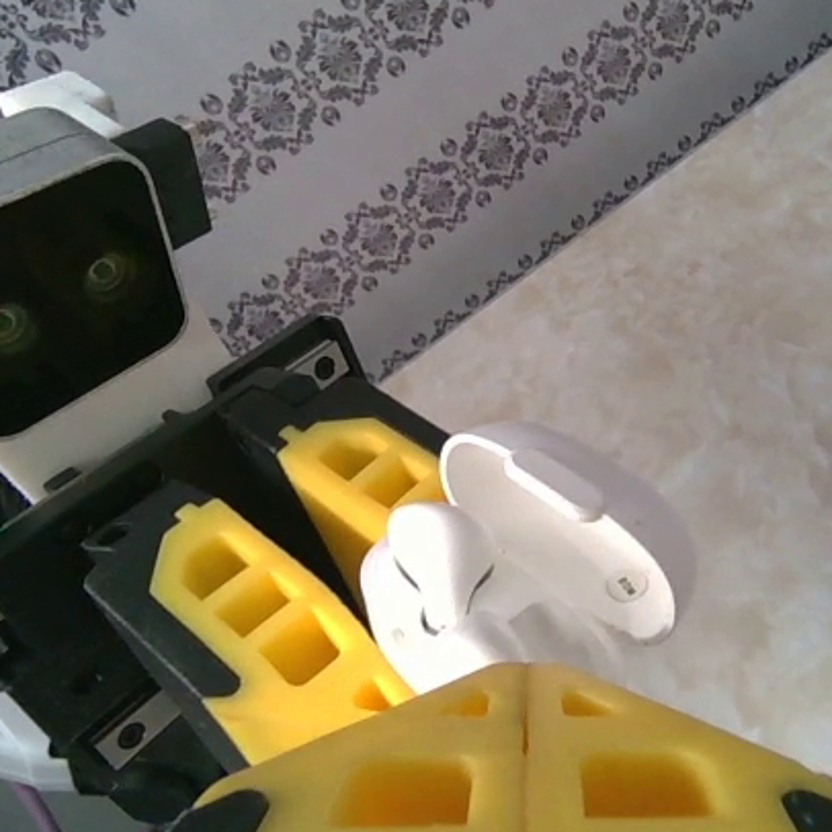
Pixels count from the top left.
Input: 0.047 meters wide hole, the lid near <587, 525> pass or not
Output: Yes
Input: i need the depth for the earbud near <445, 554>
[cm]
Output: The camera is 11.3 centimeters from the earbud near <445, 554>.
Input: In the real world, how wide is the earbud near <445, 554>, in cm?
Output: Just about 1.4 centimeters.
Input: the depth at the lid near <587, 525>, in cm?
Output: Approximately 11.6 centimeters.
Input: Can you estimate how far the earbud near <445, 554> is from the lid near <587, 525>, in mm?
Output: I get 21 millimeters.
